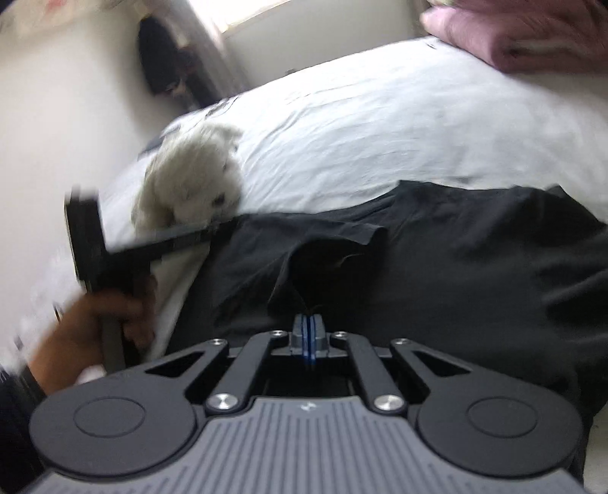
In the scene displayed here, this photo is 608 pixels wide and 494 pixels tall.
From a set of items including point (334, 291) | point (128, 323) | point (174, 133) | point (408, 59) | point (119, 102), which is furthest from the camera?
point (119, 102)

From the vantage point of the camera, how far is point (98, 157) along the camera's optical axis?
1479mm

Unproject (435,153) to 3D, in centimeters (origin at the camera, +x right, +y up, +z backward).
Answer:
(14.6, 11.2, -28.3)

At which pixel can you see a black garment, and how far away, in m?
(436,247), 0.197 m

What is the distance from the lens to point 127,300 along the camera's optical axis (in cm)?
22.9

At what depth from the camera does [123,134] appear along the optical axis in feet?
5.435

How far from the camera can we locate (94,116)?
4.613 feet

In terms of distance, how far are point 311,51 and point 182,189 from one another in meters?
2.064

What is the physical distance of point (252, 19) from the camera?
1.639m

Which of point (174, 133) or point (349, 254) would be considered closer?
point (349, 254)

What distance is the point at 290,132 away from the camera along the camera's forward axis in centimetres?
50.1

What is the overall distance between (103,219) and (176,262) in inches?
25.40

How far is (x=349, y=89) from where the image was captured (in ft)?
1.876

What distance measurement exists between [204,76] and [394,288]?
247.7 centimetres

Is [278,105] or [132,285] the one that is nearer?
[132,285]

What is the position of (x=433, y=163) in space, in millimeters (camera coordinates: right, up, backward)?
(136, 95, -271)

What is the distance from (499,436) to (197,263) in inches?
12.70

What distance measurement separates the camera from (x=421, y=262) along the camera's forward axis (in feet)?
0.638
